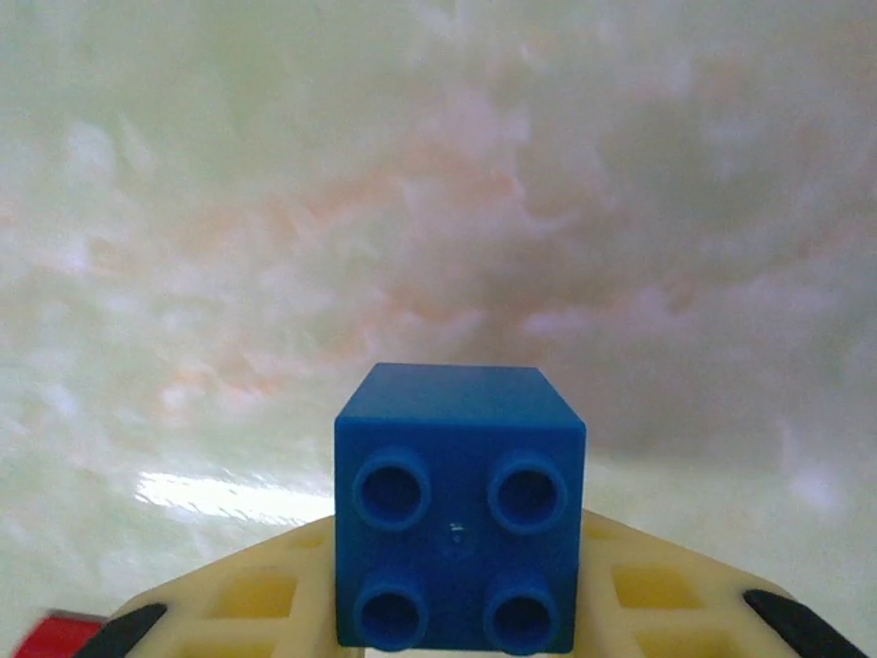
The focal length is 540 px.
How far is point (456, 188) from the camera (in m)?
0.13
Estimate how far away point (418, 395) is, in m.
0.08
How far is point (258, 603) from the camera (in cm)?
7.2
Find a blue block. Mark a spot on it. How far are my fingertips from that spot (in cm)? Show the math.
Where the fingertips would meet: pixel (452, 538), depth ≈ 9.3 cm
Blue block: pixel (461, 458), depth ≈ 6.9 cm
Ahead = object depth - fingertip depth = 6.9 - 9.3 = -2.4 cm
Right of the fingertips ≈ 0.1 cm
Down from the fingertips ≈ -2.0 cm
Distance = √(ahead² + right² + down²) = √((-2.4)² + 0.1² + (-2.0)²) = 3.1 cm
